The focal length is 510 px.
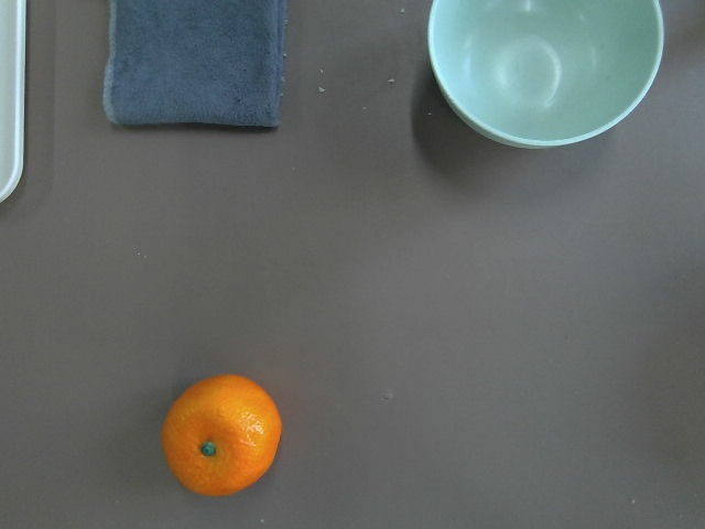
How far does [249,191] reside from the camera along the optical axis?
36.2 centimetres

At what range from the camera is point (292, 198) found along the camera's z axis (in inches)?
14.14

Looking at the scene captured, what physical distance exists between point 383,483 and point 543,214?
212mm

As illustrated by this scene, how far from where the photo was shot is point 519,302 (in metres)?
0.345

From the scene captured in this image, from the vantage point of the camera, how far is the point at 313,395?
352mm

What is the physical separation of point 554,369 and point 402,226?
14.0 cm

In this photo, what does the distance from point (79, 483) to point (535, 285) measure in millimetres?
347

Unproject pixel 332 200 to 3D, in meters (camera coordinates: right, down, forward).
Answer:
(-0.015, -0.044, 0.357)

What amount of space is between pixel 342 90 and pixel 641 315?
25.5cm

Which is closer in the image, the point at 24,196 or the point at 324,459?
the point at 324,459

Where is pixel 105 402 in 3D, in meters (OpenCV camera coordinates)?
(-0.177, 0.099, 0.362)

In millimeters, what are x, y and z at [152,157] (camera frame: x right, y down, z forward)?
(-145, -76, 368)

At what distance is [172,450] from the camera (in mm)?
305

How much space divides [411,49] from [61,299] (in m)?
0.308

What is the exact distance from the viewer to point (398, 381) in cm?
34.8

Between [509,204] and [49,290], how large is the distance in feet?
1.094

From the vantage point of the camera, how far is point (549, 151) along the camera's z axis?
34.8 cm

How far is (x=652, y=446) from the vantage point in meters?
0.334

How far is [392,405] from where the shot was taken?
0.348 meters

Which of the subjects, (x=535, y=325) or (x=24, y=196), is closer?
(x=535, y=325)

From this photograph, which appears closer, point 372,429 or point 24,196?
point 372,429
